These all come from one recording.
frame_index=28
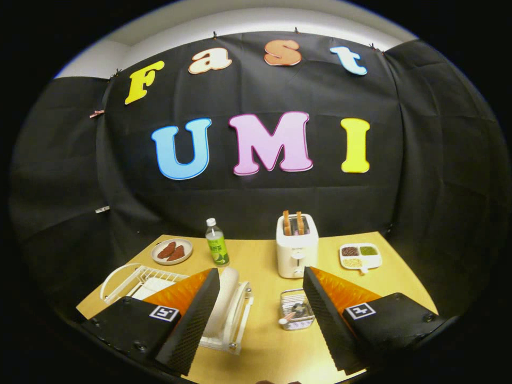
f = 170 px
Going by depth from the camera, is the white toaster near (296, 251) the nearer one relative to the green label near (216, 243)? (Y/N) Y
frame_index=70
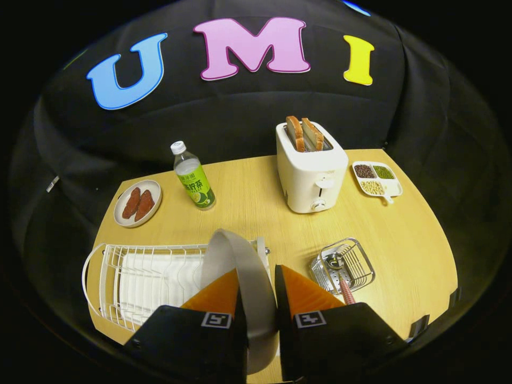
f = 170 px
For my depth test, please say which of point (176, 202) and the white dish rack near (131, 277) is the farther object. point (176, 202)
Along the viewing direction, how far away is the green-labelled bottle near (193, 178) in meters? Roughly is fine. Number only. 0.34
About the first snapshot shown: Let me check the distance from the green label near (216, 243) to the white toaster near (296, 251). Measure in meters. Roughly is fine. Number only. 0.25
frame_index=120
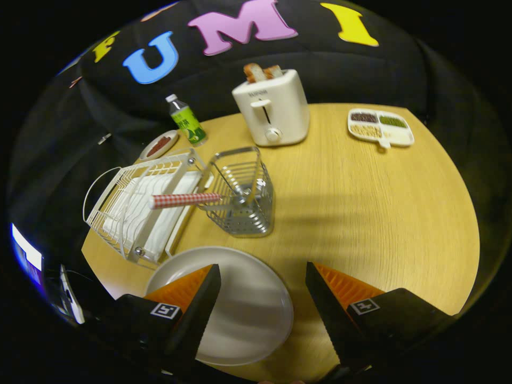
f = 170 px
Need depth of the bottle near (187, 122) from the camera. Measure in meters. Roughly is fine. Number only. 0.42
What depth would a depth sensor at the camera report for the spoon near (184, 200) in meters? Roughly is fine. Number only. 0.17
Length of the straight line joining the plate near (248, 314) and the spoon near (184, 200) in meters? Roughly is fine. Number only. 0.17
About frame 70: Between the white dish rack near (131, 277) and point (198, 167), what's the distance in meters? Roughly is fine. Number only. 0.34
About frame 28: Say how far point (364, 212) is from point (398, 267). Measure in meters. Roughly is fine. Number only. 0.42
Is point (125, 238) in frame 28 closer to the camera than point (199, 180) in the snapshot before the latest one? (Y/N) N
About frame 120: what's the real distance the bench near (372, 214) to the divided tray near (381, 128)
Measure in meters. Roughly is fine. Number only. 0.25
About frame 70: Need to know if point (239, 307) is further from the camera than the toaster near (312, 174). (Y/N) N
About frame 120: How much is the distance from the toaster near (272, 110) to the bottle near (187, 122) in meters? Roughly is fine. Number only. 0.26
